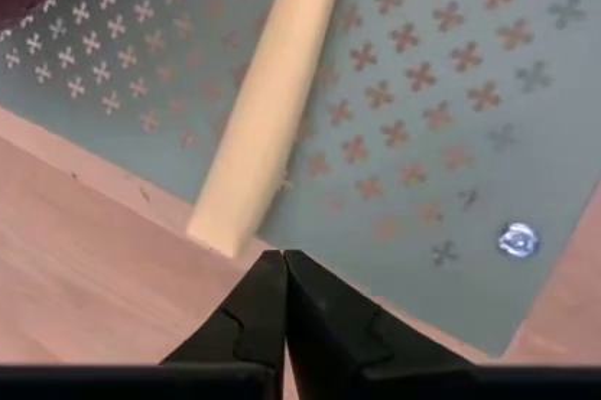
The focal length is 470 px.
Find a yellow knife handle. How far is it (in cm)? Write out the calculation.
Pixel: (269, 100)
Edges: (246, 74), (307, 98)
Span in pixels = √((307 − 246)² + (98 − 74)²) = 66 px
Physical span ≈ 1.8 cm
Depth = focal length × physical span / span in pixels = 470 × 1.8 / 66 = 12.8 cm
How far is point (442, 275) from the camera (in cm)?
12.2
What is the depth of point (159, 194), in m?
0.332
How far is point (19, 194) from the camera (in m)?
0.379
